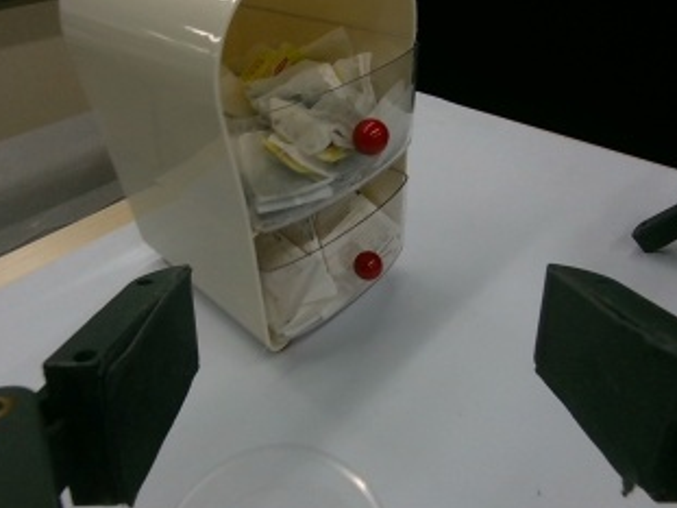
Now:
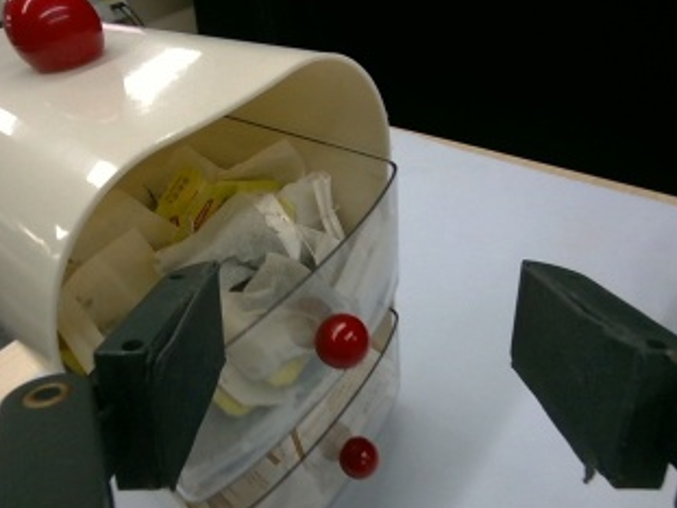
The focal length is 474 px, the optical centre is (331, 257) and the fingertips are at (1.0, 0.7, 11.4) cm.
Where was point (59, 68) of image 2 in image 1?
out of view
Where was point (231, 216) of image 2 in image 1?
[299, 71]
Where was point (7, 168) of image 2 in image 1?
out of view
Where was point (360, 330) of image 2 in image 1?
[384, 130]
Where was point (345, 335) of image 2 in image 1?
[372, 130]
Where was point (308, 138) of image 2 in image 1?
[357, 28]
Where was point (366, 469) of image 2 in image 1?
[373, 272]
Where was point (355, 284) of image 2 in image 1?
[382, 115]
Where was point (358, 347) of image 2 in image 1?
[380, 140]
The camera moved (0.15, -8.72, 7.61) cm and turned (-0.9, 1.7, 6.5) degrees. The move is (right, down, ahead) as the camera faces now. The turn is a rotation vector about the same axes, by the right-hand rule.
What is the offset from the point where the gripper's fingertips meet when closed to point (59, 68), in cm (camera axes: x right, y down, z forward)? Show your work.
Same point in image 1: out of view, so can't triangulate
Depth ~ 13.7 cm
Right of the camera = (x - centre x) * depth / focal length = (59 - 331) * 13.7 / 474 = -7.9 cm
Down from the camera = (y - centre y) * depth / focal length = (68 - 257) * 13.7 / 474 = -5.5 cm
Offset = (right, down, depth) - fingertips = (-7.9, -5.5, 13.7) - (1.0, 0.7, 11.4) = (-8.9, -6.2, 2.3) cm
If I closed now, would that point be between the fingertips? no
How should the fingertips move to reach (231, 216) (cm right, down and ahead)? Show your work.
Same point in image 1: (299, 71)
Lens distortion: small
Corrected for the turn = (299, 71) rotated by (0.9, -1.7, -6.5) degrees = (263, 67)
Disparity in y = 67 - 216 = -149 px
Pixels from centre = 67 - 257 = -190 px
Depth = (focal length * move down - pixels from centre * move ahead) / disparity = (474 * (-8.72) - (-190) * 7.61) / (-149) = (-4133.28 - (-1445.9)) / (-149) = -2687.38 / (-149) = 18.0 cm
Right of the camera = (x - centre x) * depth / focal length = (231 - 331) * 18.0 / 474 = -3.8 cm
Down from the camera = (y - centre y) * depth / focal length = (216 - 257) * 18.0 / 474 = -1.6 cm
Offset = (right, down, depth) - fingertips = (-3.8, -1.6, 18.0) - (1.0, 0.7, 11.4) = (-4.8, -2.3, 6.6) cm
If I closed now, would that point be between the fingertips? no
